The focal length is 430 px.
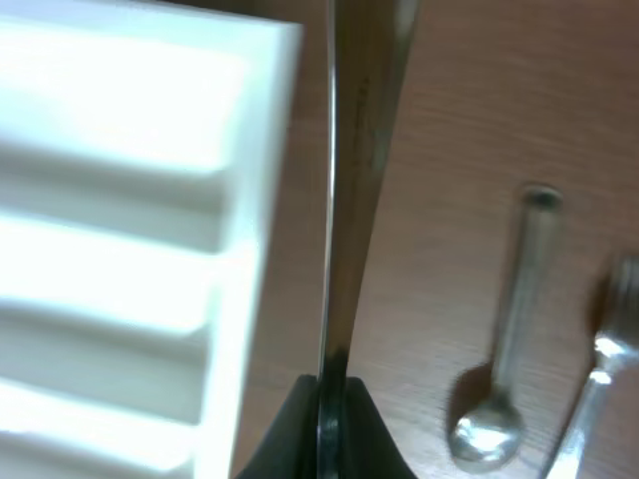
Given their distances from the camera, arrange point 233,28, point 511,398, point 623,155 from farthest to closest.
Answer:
1. point 511,398
2. point 623,155
3. point 233,28

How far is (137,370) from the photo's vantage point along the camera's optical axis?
0.282m

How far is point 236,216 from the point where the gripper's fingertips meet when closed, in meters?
0.136

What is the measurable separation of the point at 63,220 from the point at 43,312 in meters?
0.068

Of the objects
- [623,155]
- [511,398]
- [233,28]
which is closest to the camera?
[233,28]

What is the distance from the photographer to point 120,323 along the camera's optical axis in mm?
287

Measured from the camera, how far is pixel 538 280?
0.833 ft

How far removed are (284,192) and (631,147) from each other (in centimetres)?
20.0

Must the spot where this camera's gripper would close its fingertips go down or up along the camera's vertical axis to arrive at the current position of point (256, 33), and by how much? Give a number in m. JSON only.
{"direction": "up", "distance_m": 0.130}

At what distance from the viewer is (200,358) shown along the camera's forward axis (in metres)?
0.283

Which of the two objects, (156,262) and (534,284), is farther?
(156,262)

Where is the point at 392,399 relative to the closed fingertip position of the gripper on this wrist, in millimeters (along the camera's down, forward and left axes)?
(69, 182, -46)

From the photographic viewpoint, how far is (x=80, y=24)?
209mm

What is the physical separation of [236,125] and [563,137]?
189 millimetres

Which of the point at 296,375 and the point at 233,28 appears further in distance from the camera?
the point at 296,375

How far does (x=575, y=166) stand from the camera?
0.796ft

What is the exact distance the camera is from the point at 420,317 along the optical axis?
0.872 ft

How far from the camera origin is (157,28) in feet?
0.671

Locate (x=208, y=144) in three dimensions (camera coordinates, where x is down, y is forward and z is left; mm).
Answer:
(-57, 259, 66)

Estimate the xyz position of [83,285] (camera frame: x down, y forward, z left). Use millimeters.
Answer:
(30, 286, 156)

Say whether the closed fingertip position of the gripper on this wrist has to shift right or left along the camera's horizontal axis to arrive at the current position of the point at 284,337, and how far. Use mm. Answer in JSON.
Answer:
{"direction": "left", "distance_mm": 24}

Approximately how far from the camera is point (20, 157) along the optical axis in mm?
272

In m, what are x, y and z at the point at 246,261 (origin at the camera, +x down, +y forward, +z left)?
(0.011, 0.219, 0.036)

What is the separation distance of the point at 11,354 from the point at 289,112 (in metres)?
0.243

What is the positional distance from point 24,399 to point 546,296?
0.357 meters

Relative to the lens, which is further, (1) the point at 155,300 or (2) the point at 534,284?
(1) the point at 155,300

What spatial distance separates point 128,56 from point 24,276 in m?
0.162
